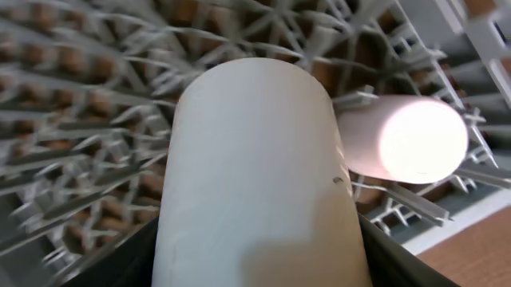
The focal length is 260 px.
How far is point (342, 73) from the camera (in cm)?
26.3
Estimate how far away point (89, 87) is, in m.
0.27
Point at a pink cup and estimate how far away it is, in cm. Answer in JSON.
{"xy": [403, 139], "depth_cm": 16.2}
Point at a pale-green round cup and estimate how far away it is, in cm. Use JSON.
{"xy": [255, 159], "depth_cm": 7.2}
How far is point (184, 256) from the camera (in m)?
0.07
